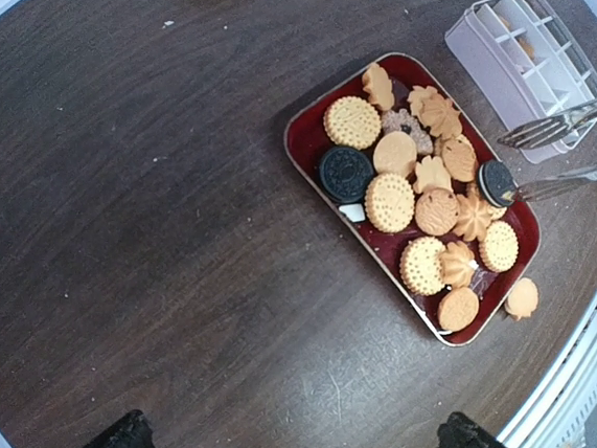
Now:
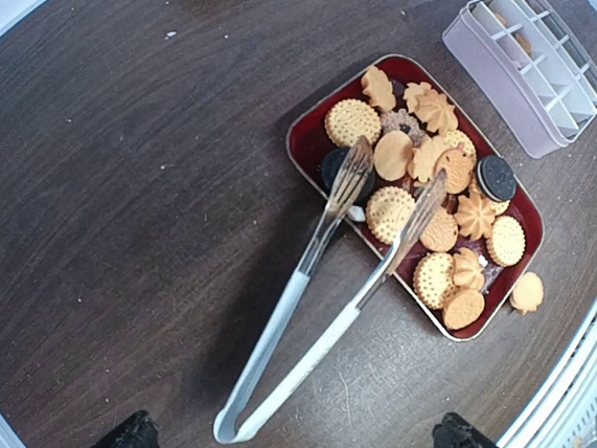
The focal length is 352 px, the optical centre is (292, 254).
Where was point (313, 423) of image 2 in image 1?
[303, 426]
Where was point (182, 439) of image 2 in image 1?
[169, 440]
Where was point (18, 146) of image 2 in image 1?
[7, 133]
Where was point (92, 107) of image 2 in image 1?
[84, 95]
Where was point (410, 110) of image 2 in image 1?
[413, 112]
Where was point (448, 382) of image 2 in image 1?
[440, 387]
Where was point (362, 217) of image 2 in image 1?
[359, 216]
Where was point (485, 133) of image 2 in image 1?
[485, 136]
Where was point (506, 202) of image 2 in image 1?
[504, 208]
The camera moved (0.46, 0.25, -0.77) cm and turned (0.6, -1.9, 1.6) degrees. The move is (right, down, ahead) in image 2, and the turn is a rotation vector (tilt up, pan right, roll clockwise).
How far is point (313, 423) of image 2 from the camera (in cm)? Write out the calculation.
Same point in image 1: (303, 426)
Lens distortion: too large to triangulate
Estimated depth: about 26.9 cm
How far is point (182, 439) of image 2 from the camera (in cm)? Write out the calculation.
Same point in image 1: (169, 440)
Lens distortion: too large to triangulate
Estimated depth: about 25.4 cm
